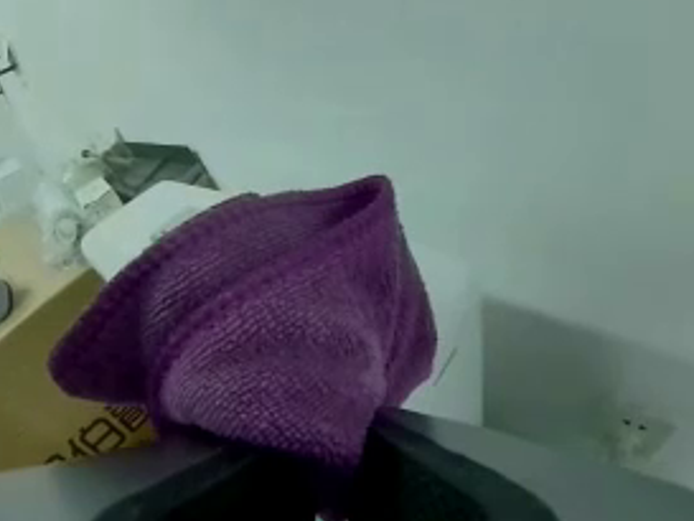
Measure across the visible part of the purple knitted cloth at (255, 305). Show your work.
True span ≈ 6.4 cm
Opposite edges: (220, 435), (287, 193)
Span in pixels = √((287 - 220)² + (435 - 193)²) = 251 px
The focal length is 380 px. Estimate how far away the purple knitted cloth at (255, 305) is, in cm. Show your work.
Depth = focal length × true span / span in pixels = 380 × 6.4 / 251 = 9.7 cm
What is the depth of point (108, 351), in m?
0.090
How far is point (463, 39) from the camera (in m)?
0.226
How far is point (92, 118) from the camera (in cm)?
83.6
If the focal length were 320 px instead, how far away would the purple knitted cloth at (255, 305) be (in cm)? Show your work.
Depth = focal length × true span / span in pixels = 320 × 6.4 / 251 = 8.2 cm
